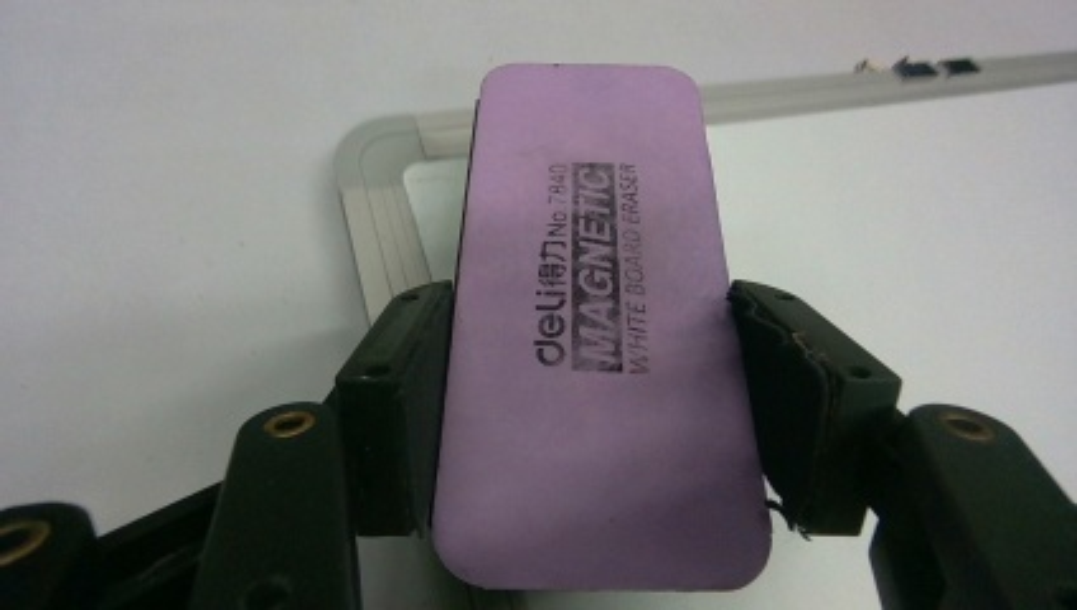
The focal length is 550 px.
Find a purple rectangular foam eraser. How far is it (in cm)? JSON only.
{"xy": [600, 496], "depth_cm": 7.9}
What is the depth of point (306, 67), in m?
0.183
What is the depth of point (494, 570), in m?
0.076
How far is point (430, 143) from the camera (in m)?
0.162
